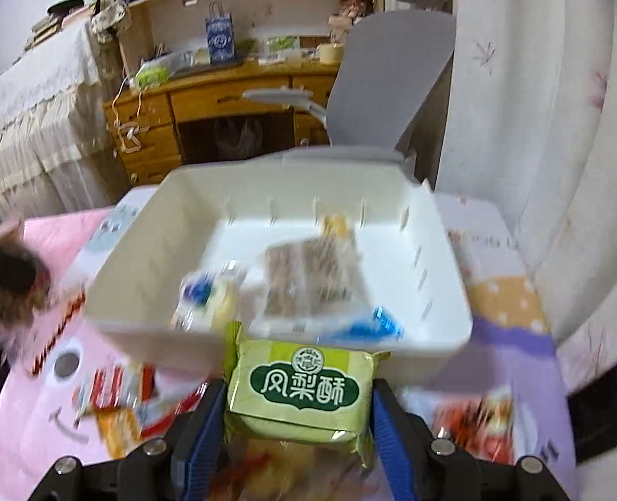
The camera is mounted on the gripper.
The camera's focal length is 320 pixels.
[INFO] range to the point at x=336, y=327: 27.3 cm.
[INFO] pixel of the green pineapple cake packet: x=302, y=392
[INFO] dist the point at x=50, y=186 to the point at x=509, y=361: 188.4 cm.
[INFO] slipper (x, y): Not in frame.
